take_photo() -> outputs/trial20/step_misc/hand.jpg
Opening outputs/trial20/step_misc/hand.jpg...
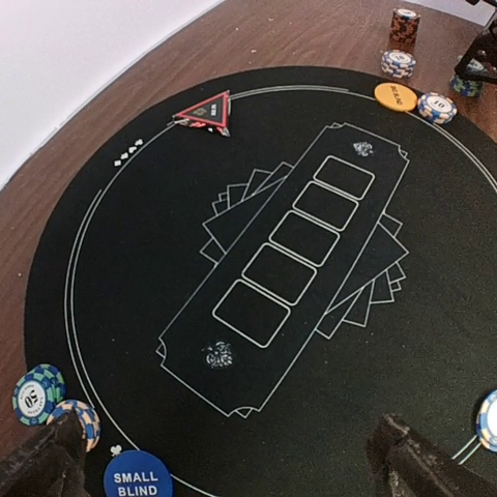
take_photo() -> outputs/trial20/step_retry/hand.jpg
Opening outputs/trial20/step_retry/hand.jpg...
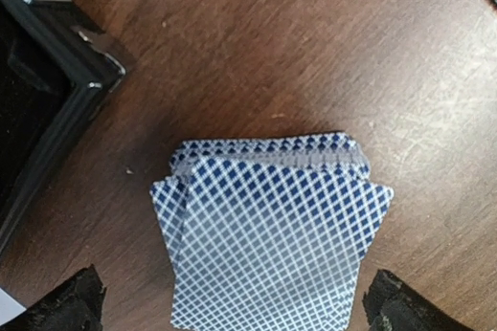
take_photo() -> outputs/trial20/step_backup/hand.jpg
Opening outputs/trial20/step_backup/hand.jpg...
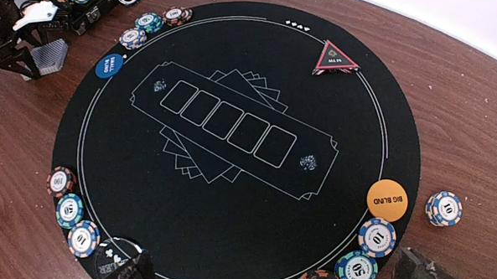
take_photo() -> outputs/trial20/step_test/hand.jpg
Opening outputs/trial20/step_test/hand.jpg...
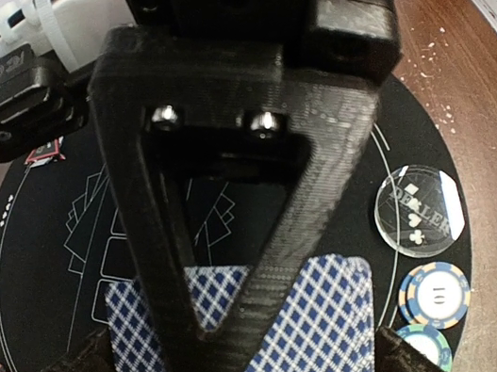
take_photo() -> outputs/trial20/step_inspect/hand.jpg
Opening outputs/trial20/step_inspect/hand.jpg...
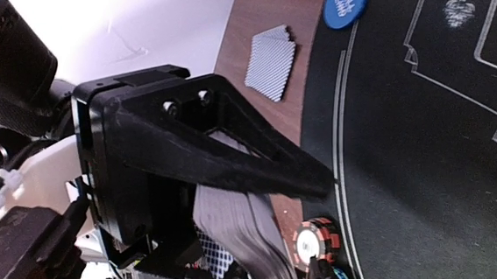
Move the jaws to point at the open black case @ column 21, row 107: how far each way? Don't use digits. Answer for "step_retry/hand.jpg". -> left: eight centimetres, up: five centimetres
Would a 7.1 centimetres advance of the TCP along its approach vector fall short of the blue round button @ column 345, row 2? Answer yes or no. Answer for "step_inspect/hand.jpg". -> yes
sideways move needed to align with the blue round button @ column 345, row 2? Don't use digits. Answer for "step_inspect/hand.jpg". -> right: five centimetres
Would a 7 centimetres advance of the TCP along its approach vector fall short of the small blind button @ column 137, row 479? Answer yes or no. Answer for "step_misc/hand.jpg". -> no
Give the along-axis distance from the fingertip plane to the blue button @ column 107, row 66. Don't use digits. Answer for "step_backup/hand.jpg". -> thirty-two centimetres
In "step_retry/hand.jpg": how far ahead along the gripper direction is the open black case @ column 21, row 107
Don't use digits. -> four centimetres
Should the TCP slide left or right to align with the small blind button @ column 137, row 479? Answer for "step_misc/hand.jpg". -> left
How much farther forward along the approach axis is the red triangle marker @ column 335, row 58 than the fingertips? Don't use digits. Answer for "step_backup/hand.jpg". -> thirty-two centimetres
